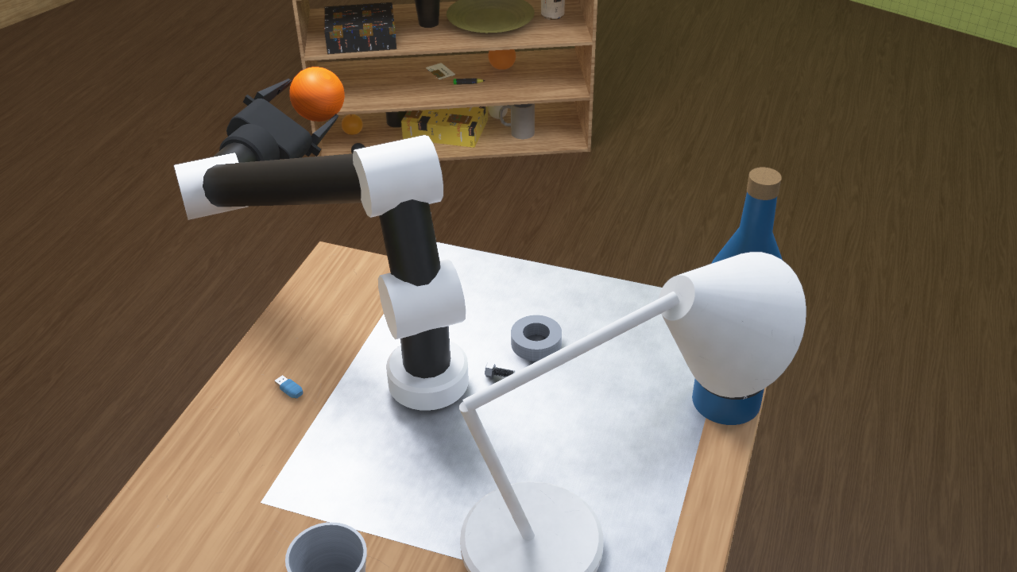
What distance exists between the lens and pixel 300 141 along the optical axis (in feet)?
4.696

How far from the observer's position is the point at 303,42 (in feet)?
9.216

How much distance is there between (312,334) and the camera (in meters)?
1.270

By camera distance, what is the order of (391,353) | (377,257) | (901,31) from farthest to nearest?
(901,31) → (377,257) → (391,353)

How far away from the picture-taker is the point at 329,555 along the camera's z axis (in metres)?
0.976

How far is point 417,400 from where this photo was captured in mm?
1155

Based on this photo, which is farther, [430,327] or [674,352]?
[674,352]

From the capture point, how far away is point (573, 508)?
1.041 meters

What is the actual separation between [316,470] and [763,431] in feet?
4.417

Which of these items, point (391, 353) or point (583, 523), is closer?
point (583, 523)

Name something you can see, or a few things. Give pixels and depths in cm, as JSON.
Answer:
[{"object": "plug", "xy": [289, 387], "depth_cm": 118.7}]

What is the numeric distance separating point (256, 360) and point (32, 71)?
2.711 m

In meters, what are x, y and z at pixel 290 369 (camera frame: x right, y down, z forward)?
(-0.254, 0.098, 1.223)

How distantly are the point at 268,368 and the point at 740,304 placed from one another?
0.593 meters

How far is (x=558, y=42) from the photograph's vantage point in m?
2.847

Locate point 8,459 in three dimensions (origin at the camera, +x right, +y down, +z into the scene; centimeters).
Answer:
(-104.3, 36.2, 218.6)

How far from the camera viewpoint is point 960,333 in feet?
8.041

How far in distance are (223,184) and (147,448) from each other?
113.2cm
